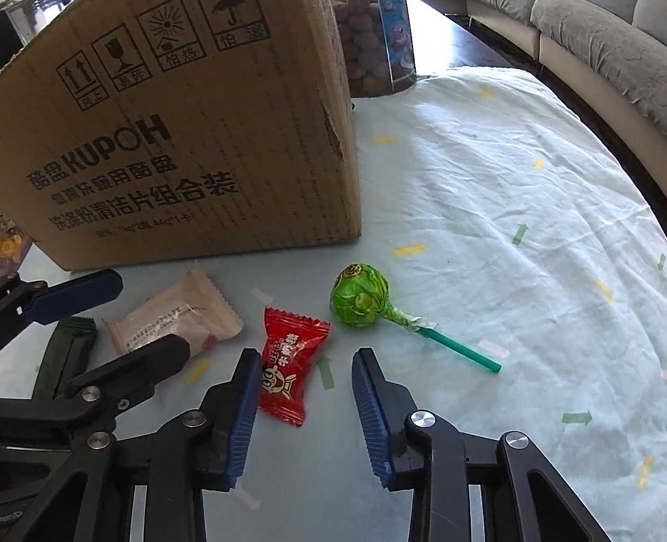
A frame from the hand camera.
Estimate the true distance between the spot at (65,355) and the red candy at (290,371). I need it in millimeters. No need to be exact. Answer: About 149 millimeters.
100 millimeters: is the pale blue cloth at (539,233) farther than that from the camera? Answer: Yes.
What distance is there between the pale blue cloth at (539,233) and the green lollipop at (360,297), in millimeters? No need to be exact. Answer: About 107 millimeters.
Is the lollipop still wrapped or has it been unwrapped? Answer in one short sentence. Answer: The lollipop is still wrapped.
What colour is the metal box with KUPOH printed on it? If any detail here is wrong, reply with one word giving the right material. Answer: Cardboard
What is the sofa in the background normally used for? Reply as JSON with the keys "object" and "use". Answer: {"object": "sofa", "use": "sitting or lounging on"}
